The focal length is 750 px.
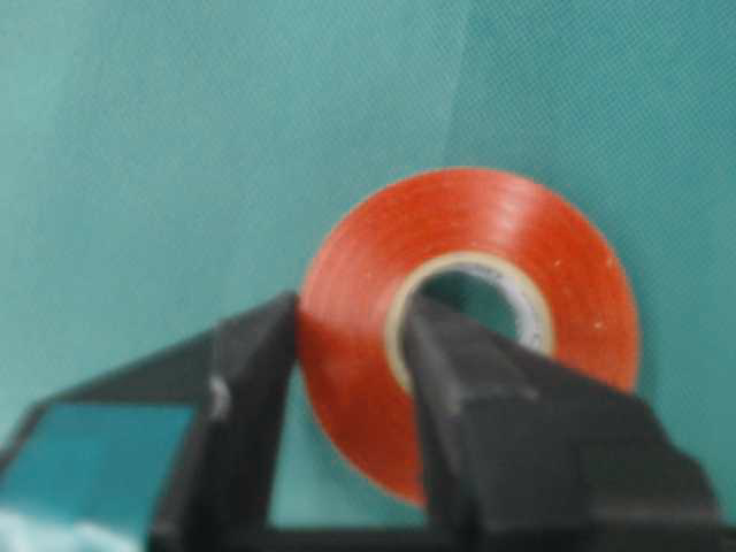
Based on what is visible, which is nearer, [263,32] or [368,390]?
[368,390]

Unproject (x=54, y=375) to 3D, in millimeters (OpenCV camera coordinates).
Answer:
(-71, 20, 171)

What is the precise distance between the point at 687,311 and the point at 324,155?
0.096 meters

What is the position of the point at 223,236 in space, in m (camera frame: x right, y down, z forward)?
(-0.033, -0.012, 0.176)

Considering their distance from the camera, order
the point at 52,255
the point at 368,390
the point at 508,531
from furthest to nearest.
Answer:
the point at 52,255 → the point at 368,390 → the point at 508,531

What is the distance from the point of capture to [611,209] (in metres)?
0.183

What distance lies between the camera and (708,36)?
0.616 feet

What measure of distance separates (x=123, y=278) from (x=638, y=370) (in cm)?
12.4

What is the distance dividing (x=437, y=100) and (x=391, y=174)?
22 mm

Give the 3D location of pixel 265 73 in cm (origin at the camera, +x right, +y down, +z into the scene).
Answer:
(-2.4, -5.2, 18.0)

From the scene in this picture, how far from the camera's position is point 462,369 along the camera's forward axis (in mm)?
104

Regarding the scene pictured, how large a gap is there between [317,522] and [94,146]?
0.102 meters

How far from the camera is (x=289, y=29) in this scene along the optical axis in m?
0.182

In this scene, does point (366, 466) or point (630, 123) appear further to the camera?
point (630, 123)

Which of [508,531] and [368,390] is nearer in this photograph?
[508,531]

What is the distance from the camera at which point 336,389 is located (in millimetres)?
142

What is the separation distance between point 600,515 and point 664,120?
0.135m

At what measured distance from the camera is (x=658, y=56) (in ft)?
0.613

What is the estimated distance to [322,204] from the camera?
0.179 m

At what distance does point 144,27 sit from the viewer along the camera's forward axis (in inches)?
7.07

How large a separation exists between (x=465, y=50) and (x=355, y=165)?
4.0 cm

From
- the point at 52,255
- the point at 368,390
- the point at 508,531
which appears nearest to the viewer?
the point at 508,531

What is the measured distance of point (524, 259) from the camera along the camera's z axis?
144 mm
